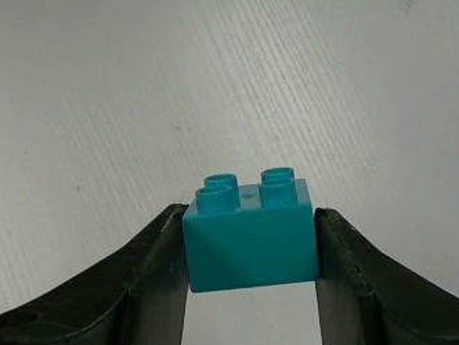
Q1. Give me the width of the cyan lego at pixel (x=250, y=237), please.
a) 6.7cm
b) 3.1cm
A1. b)

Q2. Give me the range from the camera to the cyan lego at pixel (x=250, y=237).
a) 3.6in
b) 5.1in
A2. b)

